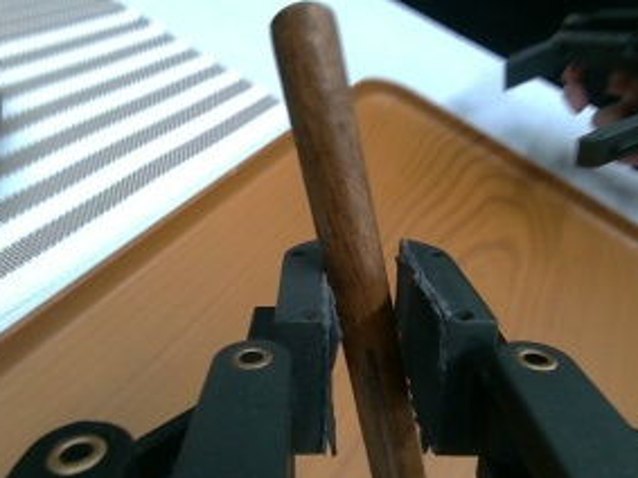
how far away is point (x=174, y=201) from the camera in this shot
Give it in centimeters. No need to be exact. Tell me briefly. About 25 centimetres from the camera.
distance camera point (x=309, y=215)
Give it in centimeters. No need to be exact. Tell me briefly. It's 26 centimetres away.
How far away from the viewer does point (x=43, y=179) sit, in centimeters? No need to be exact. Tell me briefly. Point (x=43, y=179) sits about 23 centimetres away.
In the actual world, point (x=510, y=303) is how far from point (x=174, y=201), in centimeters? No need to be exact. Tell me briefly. Just about 19 centimetres.
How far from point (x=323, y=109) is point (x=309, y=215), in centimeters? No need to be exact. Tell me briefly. Around 18 centimetres.
